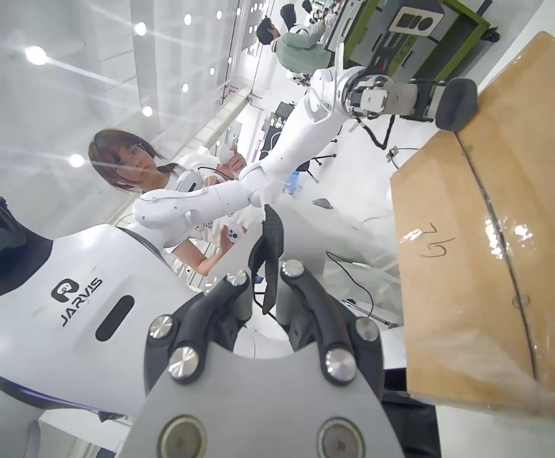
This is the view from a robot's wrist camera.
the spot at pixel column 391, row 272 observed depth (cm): 81.1
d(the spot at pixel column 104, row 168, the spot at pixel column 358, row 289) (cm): 104.3
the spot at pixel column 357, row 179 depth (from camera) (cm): 204.4
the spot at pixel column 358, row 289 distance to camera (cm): 81.5
